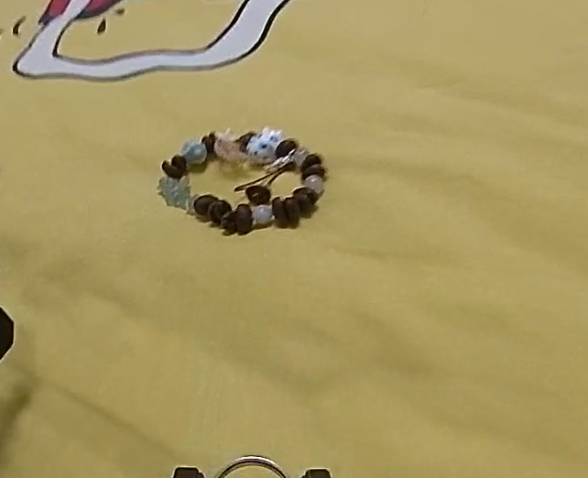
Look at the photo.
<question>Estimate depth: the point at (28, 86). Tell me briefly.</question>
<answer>The point at (28, 86) is at a depth of 372mm.</answer>
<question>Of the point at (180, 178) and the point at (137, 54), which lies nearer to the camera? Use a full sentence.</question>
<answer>Looking at the point at (180, 178) and the point at (137, 54), the camera sits closer to the point at (180, 178).</answer>
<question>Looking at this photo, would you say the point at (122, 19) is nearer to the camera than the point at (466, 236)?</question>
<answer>no</answer>
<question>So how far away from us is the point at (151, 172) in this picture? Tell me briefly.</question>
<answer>The depth of the point at (151, 172) is 256mm.</answer>
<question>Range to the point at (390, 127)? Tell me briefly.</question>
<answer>The camera depth at the point at (390, 127) is 247mm.</answer>
